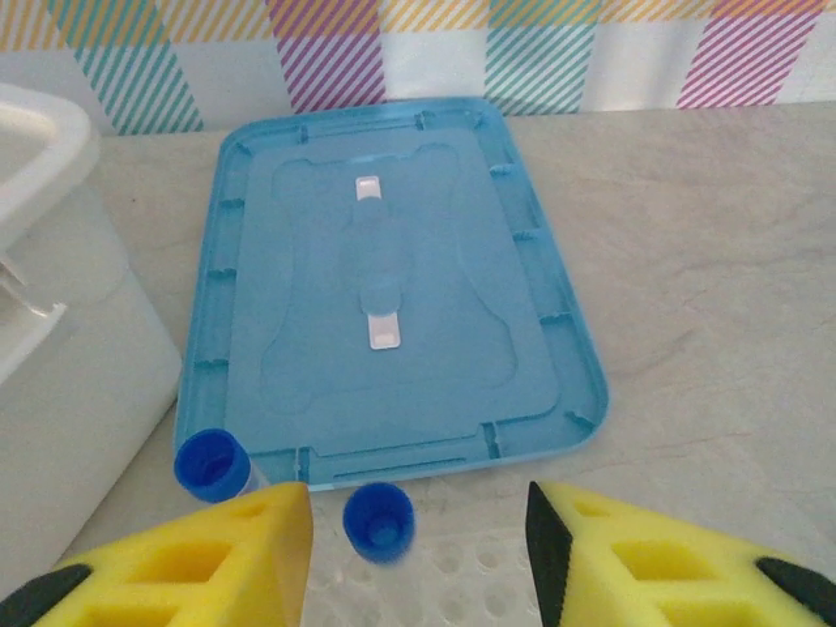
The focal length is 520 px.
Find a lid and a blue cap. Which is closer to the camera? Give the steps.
Lid: at (387, 323), depth ≈ 33.2 cm
Blue cap: at (379, 516), depth ≈ 11.2 cm
Compare the depths: 11.2 < 33.2
Closer: blue cap
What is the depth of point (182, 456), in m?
0.120
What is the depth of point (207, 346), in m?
0.327
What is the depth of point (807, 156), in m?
0.419
